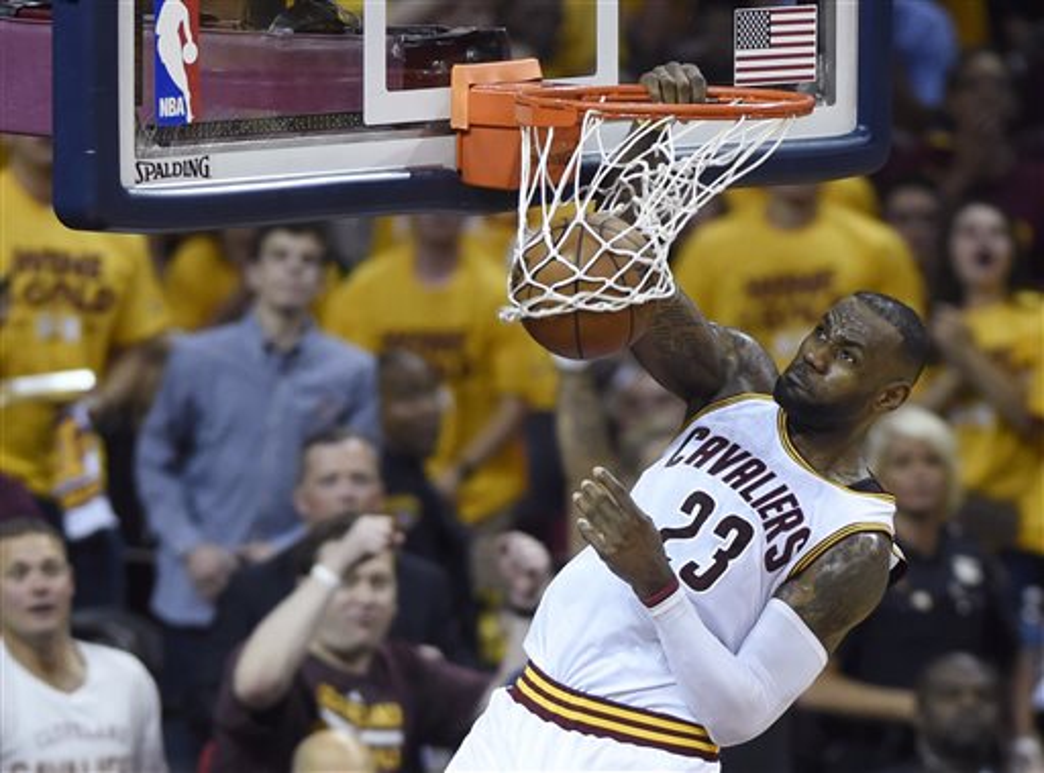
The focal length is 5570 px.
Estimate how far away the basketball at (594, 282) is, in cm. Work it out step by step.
Edges: (511, 303), (653, 303)
Actual span ~ 31.0 cm
Span in pixels = 653 - 511 = 142 px
Depth = focal length * actual span / span in pixels = 5570 * 31.0 / 142 = 1216.0 cm
